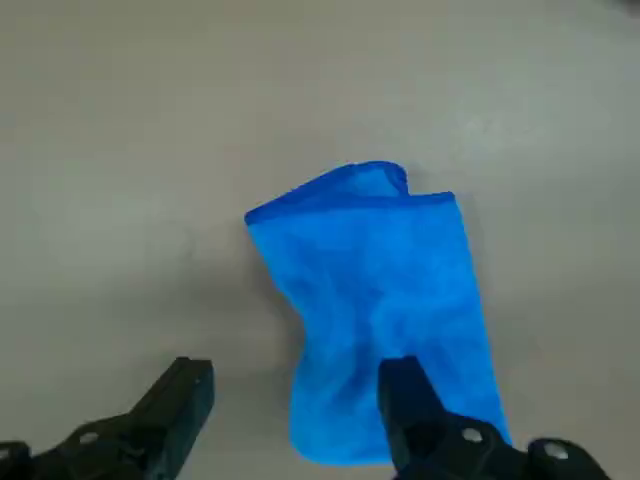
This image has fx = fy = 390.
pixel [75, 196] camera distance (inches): 9
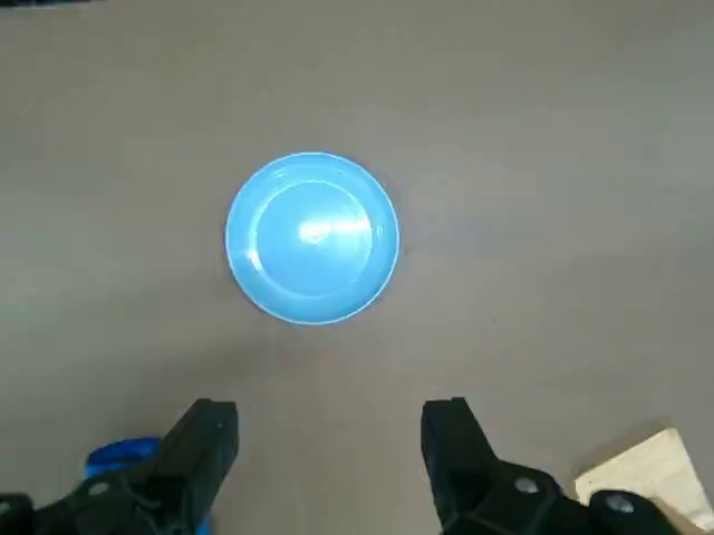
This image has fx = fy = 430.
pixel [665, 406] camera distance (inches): 23
